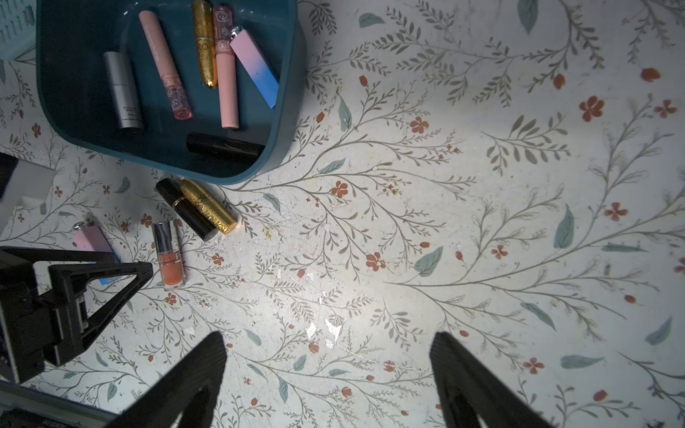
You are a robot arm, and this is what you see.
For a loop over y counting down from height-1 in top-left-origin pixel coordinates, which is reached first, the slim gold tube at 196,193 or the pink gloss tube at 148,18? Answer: the slim gold tube
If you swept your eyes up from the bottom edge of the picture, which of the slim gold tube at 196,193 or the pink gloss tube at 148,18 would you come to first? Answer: the slim gold tube
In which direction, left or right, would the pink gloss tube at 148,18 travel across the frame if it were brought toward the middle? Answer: right
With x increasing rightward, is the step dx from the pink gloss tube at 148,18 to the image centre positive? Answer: yes
